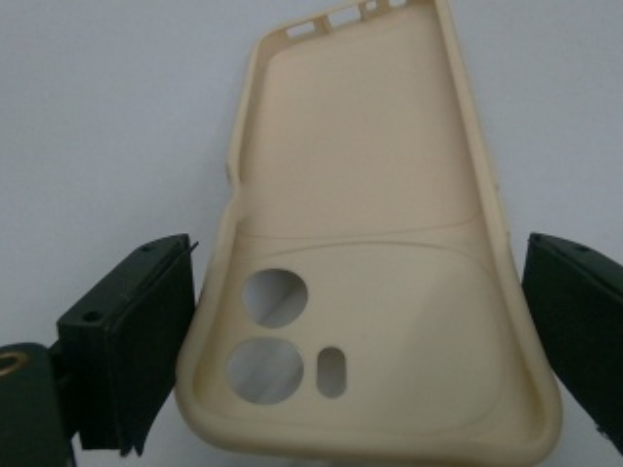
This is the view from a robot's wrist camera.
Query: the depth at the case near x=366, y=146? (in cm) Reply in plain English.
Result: In this image, the depth of the case near x=366, y=146 is roughly 14.1 centimeters.
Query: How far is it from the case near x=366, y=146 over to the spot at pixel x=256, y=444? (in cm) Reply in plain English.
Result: A straight line from the case near x=366, y=146 to the spot at pixel x=256, y=444 would be 9.7 centimeters long.
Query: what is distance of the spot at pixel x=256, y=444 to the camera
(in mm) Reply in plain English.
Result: Relative to the camera, the spot at pixel x=256, y=444 sits at a depth of 78 millimeters.
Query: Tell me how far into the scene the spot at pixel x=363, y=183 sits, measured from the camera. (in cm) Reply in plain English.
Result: The spot at pixel x=363, y=183 sits 12.7 centimeters from the camera.
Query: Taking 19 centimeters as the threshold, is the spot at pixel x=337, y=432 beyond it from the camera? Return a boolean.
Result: false
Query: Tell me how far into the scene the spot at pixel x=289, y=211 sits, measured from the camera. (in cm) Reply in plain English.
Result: In this image, the depth of the spot at pixel x=289, y=211 is roughly 12.6 centimeters.
